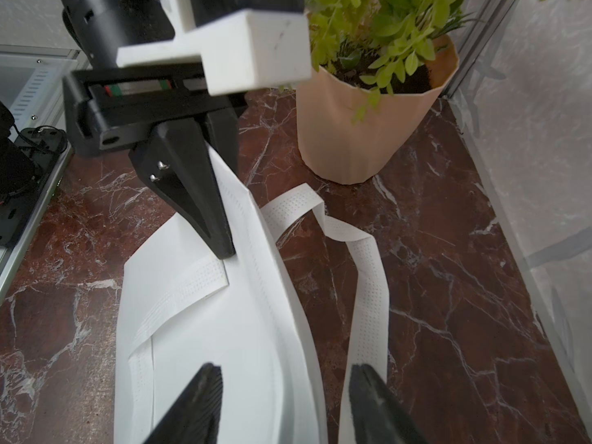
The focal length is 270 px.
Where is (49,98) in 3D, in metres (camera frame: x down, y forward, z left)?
(-0.210, 0.478, 0.450)

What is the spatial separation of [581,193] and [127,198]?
2.110 feet

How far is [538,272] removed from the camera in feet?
1.436

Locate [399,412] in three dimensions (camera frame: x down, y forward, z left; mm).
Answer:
(47, 74, -27)

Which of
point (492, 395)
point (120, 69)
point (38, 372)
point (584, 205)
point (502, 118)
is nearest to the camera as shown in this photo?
point (120, 69)

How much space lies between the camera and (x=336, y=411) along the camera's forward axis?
12.49 inches

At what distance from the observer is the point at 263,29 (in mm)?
81

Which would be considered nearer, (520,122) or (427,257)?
(427,257)

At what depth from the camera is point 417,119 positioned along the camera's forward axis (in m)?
0.348

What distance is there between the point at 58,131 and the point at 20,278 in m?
0.233

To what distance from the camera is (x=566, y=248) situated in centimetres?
40.2

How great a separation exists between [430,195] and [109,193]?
519mm

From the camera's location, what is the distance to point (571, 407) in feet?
1.143

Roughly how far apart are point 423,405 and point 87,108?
0.406 m

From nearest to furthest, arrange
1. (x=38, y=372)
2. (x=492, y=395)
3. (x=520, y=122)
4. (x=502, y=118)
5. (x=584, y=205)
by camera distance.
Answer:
(x=38, y=372), (x=492, y=395), (x=584, y=205), (x=520, y=122), (x=502, y=118)

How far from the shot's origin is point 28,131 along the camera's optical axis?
1.415ft

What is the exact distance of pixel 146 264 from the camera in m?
0.216

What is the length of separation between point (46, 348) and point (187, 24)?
39.0 centimetres

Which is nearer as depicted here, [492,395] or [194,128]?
[194,128]

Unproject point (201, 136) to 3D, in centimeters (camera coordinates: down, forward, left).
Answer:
(-4.3, 14.5, 5.1)

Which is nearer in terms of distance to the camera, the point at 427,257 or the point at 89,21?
the point at 89,21

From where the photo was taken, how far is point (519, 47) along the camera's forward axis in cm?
47.5

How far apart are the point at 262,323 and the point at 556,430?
41.1 cm
